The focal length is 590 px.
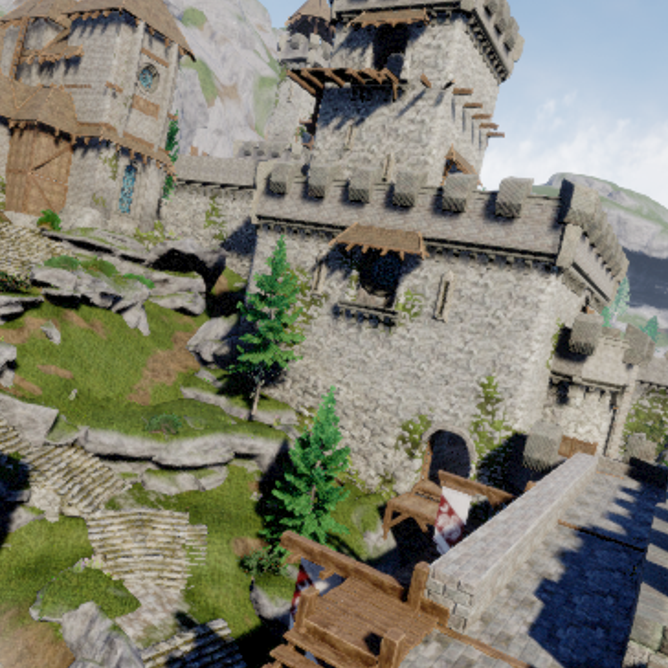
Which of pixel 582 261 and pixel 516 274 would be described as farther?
pixel 582 261

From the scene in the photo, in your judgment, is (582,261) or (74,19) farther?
(74,19)

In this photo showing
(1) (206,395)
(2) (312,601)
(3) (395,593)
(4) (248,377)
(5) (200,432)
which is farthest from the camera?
(4) (248,377)

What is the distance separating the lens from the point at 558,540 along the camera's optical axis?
17716mm

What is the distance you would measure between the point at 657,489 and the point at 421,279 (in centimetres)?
1621

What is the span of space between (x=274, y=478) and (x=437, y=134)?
24892mm

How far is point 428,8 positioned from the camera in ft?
132

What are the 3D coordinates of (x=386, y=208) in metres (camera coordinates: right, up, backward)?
(3.07, 7.31, -34.62)

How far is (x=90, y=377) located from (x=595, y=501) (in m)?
26.1

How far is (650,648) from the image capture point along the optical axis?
30.6 ft

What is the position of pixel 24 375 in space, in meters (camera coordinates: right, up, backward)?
(-15.39, -2.09, -29.34)

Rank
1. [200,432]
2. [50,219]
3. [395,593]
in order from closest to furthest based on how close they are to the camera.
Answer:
[395,593], [200,432], [50,219]

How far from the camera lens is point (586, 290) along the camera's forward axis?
124 ft

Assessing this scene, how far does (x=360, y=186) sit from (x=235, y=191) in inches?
1032

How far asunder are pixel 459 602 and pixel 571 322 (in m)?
28.7

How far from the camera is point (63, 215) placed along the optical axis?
44573 mm

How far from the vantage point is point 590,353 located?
32346mm

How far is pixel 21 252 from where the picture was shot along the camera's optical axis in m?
38.7

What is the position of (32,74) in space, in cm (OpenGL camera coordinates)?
(-2414, 2072, -4814)

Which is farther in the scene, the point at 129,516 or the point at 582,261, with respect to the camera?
the point at 582,261

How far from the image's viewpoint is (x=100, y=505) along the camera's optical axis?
26.0 metres

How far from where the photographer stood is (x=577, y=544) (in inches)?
698

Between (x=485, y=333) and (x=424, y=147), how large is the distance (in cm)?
1516
